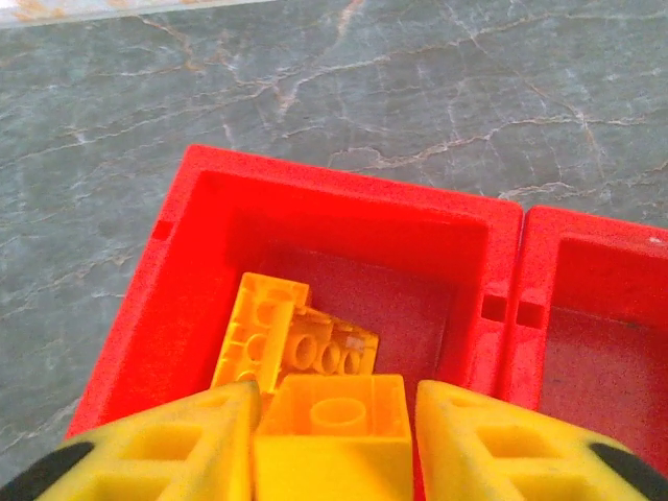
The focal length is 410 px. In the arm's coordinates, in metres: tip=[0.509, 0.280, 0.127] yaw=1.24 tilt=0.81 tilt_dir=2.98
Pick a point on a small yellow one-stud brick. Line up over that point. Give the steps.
Small yellow one-stud brick: at (332, 438)
Spot straight below the gripper: (342, 400)
Error right in the picture ≈ 0.001 m
Error up in the picture ≈ -0.006 m
Picture right, in the arm's axes = (cos(yaw), sin(yaw)) = (cos(1.24), sin(1.24)) = (0.325, 0.946)
Picture up, in the arm's axes = (-sin(yaw), cos(yaw)) = (-0.946, 0.325)
Move = error right × picture right + error up × picture up = 0.001 × (0.325, 0.946) + (-0.006) × (-0.946, 0.325) = (0.006, -0.001) m
Target = tip + move = (0.509, 0.280) + (0.006, -0.001) = (0.515, 0.279) m
Length of the move = √(0.006² + (-0.001)²) = 0.006 m
Lined up to begin with (within 0.02 m)? 0.006 < 0.02, so yes
